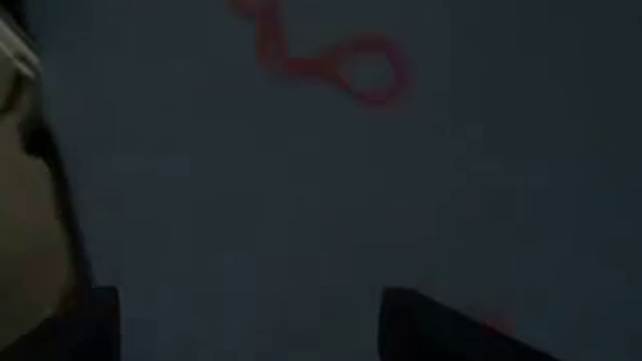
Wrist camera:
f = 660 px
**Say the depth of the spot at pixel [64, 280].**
About 16.8 in.

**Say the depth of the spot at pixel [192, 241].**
About 14.6 in.

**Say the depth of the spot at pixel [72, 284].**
About 16.4 in.

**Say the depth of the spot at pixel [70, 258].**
About 16.9 in.

